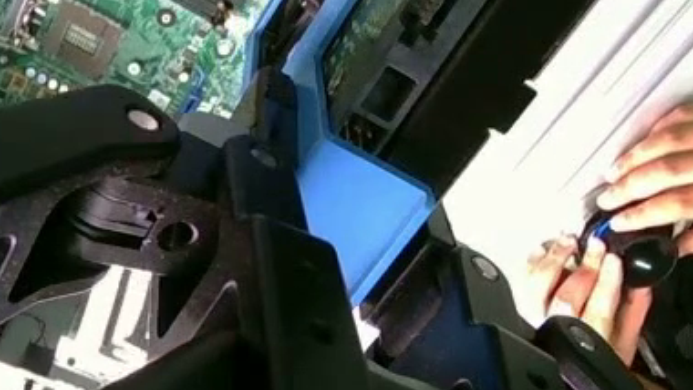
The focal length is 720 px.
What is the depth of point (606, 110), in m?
0.49
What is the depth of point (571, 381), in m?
0.12
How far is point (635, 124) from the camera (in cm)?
49.2
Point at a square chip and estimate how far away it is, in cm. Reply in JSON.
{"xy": [84, 37], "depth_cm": 43.8}
